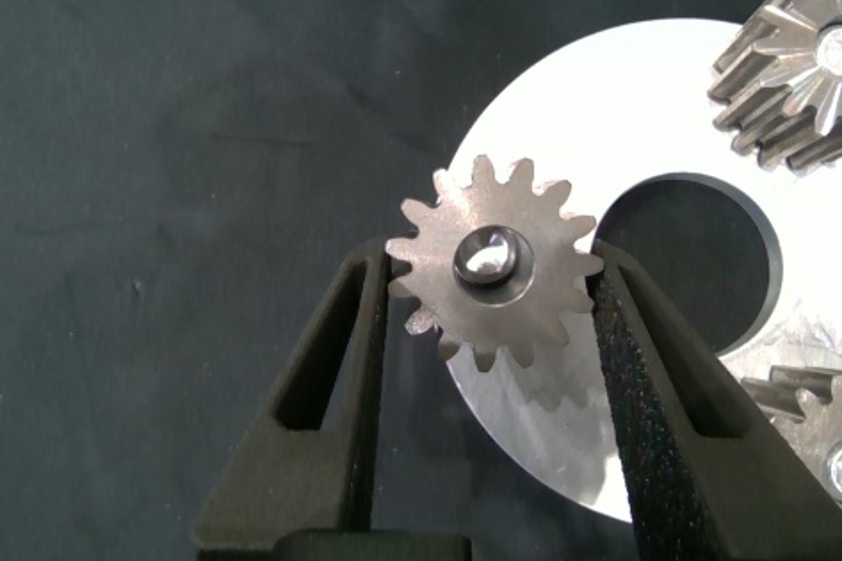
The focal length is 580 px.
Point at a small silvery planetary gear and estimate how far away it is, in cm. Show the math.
Pixel: (497, 262)
Opposite edges: (480, 155), (504, 346)
Apparent span = √((504 − 480)² + (346 − 155)²) = 193 px
Actual span ≈ 3.7 cm
Depth = focal length × actual span / apparent span = 580 × 3.7 / 193 = 11.1 cm
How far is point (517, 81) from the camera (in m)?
0.16
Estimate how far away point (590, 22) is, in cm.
17.0
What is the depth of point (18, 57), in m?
0.18
